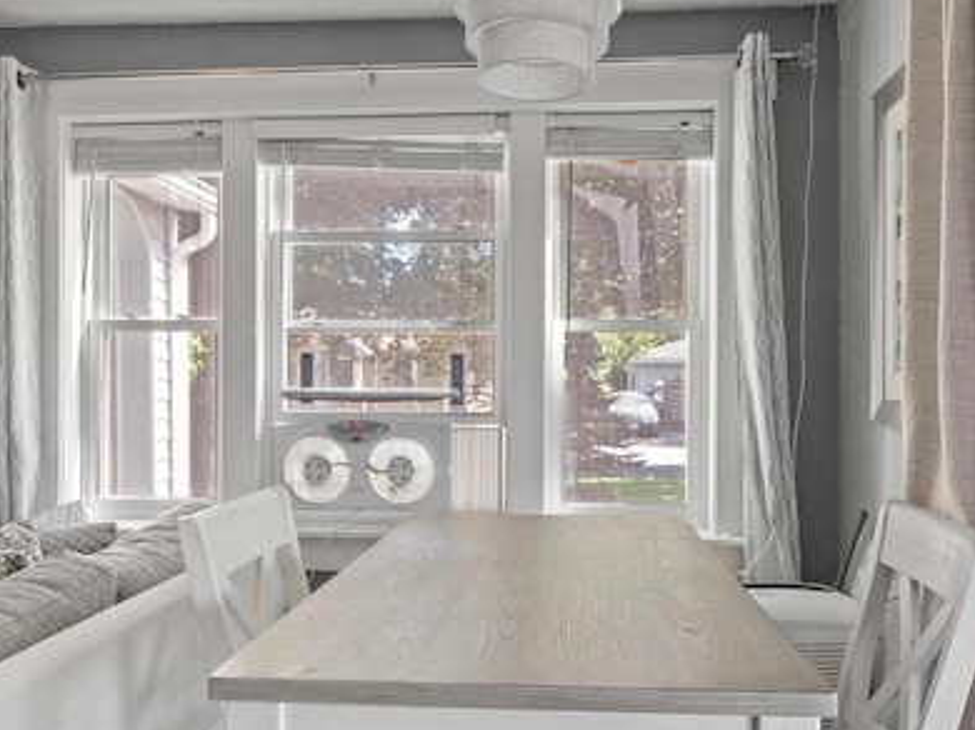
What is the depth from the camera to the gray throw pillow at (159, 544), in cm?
218.7
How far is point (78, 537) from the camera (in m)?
2.623
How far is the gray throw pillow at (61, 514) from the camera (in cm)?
297.9
